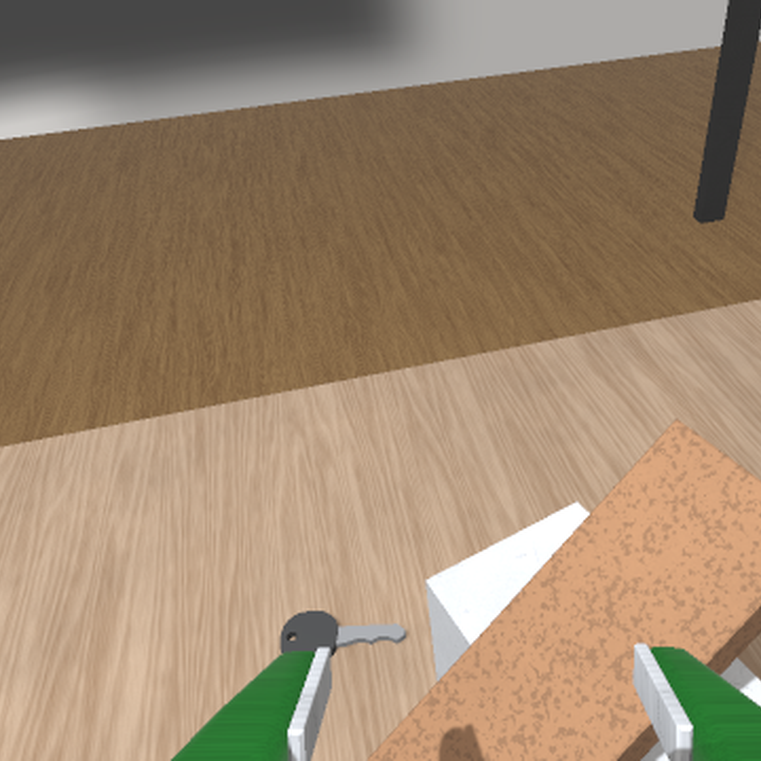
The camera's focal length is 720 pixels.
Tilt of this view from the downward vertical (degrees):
53
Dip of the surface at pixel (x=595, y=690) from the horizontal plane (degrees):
37
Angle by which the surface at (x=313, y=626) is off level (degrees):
0
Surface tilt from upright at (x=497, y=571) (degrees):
90
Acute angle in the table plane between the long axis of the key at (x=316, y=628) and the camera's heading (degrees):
82
